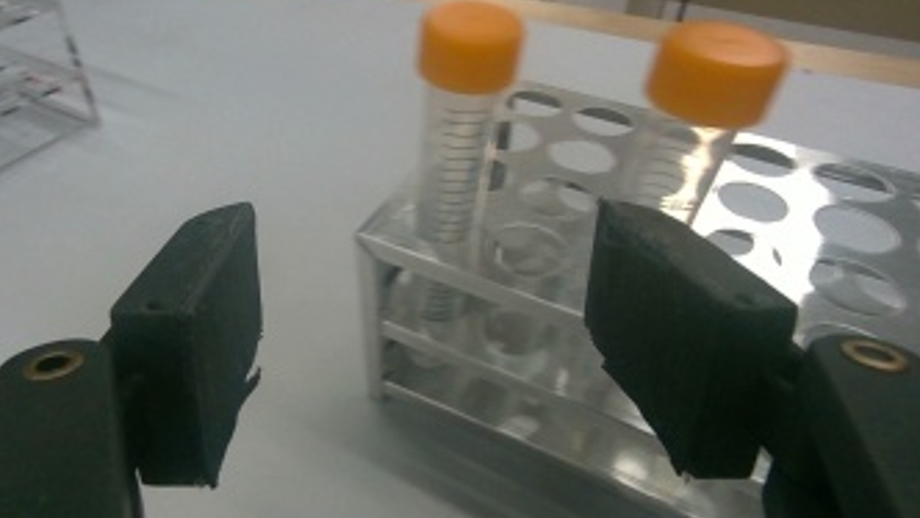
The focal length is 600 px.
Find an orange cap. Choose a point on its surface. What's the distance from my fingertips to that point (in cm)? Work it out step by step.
Where the fingertips would meet: pixel (429, 287), depth ≈ 11.2 cm
Orange cap: pixel (719, 65), depth ≈ 9.7 cm
Forward = object depth − fingertip depth = 9.7 − 11.2 = -1.5 cm
Right of the fingertips ≈ 4.6 cm
Down from the fingertips ≈ -3.7 cm
Straight-line distance = √(forward² + right² + down²) = √((-1.5)² + 4.6² + (-3.7)²) = 6.1 cm
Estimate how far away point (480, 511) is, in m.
0.174
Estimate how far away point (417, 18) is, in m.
0.448
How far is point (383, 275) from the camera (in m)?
0.162
